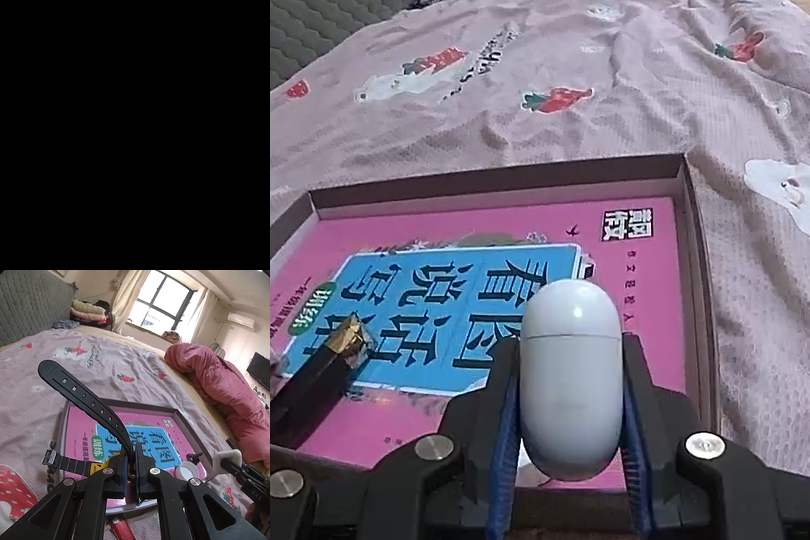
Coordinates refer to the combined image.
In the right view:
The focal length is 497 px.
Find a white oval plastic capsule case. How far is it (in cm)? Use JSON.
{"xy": [572, 378], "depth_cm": 9.2}
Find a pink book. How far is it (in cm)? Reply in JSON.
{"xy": [652, 272], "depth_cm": 27.0}
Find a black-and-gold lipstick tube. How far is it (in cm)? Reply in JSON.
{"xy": [310, 378], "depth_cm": 21.1}
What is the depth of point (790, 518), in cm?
6.4
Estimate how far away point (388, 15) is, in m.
1.215
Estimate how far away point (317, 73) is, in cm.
75.0
